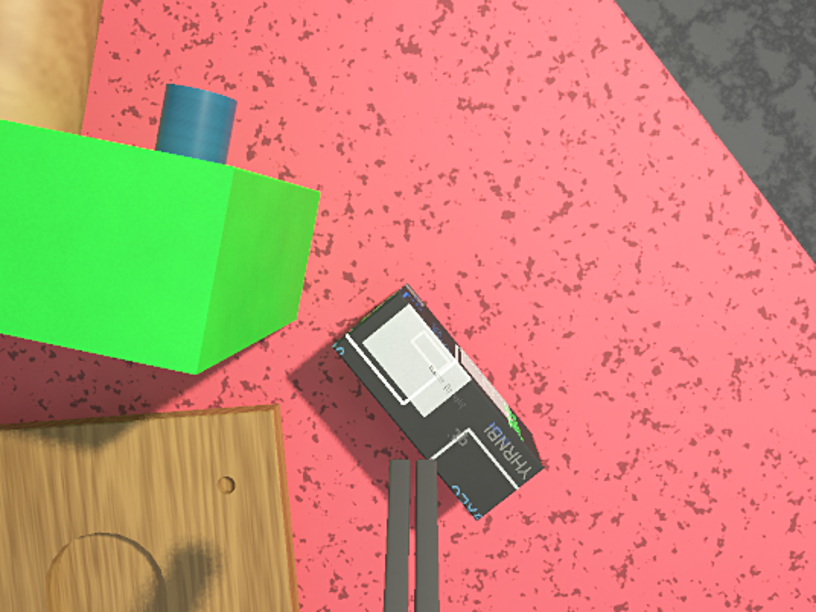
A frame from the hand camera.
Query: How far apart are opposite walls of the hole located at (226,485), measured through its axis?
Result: Approx. 7 millimetres.
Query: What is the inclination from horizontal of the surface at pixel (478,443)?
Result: Approx. 0°.
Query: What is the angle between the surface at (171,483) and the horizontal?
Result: Approx. 0°.
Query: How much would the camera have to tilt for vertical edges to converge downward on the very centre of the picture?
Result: Approx. 7°.
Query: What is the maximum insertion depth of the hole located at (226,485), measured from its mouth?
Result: Approx. 4 millimetres.
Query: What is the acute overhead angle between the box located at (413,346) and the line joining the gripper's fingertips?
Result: Approx. 50°.
